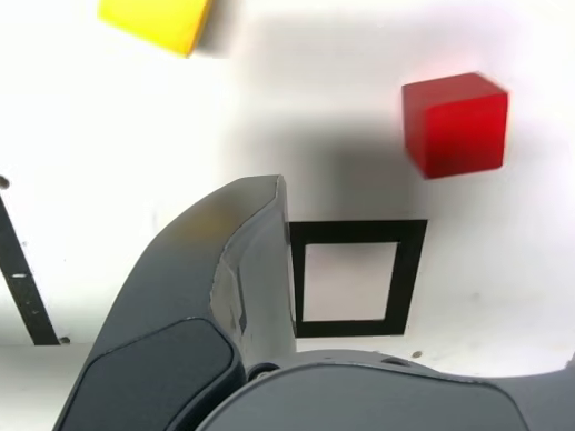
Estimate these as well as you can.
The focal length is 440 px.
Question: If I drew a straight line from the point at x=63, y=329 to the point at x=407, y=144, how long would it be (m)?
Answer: 0.277 metres

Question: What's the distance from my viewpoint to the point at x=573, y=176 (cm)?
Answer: 27.2 centimetres

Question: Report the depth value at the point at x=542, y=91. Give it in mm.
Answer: 243 millimetres

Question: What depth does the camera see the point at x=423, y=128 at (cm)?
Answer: 21.5 centimetres

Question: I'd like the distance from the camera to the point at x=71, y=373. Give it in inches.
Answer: 13.6 inches

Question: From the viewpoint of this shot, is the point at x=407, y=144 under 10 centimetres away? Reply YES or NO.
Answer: NO

